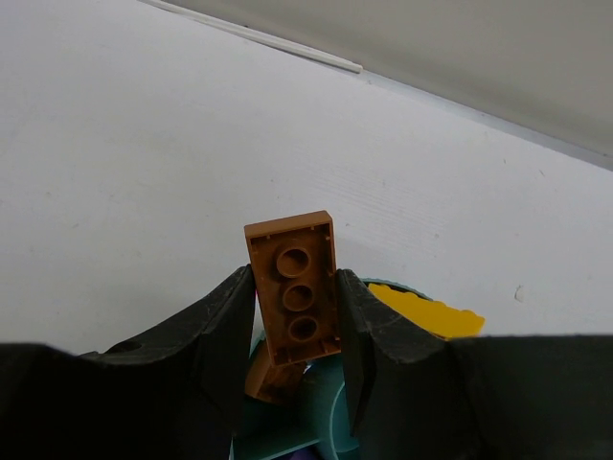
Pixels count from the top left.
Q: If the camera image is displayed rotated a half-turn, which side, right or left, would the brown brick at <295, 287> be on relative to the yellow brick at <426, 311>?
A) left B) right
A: B
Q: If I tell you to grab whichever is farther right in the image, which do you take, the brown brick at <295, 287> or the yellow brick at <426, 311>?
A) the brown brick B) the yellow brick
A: B
